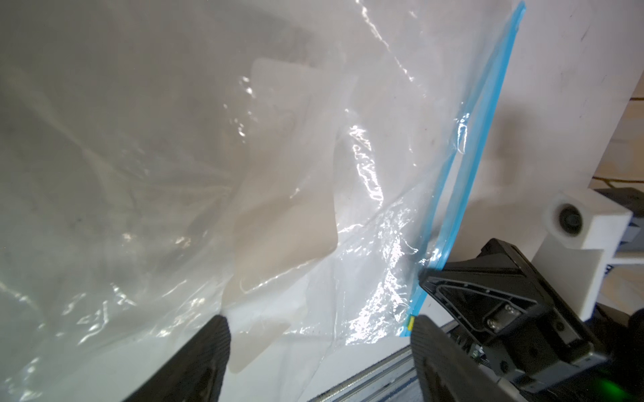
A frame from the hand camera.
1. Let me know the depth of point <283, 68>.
108 mm
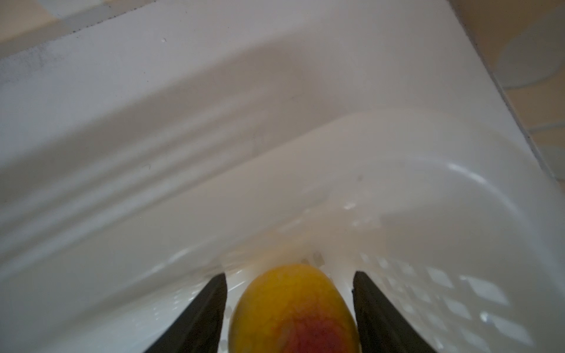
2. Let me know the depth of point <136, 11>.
169 mm
